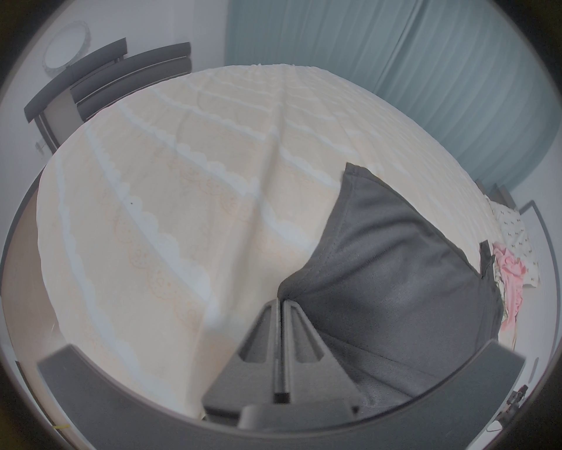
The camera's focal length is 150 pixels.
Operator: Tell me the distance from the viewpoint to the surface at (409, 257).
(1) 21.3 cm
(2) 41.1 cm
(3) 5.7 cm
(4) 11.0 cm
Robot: 4
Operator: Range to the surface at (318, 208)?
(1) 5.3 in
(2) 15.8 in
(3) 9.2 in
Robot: 1
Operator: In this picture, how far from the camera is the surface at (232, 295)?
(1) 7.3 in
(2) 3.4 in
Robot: 2
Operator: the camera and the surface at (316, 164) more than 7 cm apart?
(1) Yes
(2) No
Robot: 1
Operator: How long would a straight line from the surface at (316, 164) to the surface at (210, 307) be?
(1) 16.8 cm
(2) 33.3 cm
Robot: 1
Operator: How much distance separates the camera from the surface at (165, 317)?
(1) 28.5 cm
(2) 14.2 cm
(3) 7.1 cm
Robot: 3
